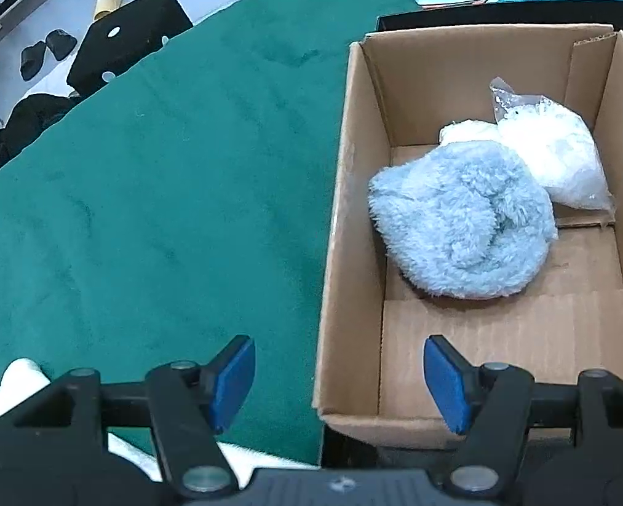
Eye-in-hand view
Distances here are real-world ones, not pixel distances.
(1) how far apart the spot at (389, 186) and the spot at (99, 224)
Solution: Approx. 28.8 cm.
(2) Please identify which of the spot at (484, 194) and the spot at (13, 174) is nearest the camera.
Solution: The spot at (484, 194).
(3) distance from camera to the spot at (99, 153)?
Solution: Approx. 42.8 cm.
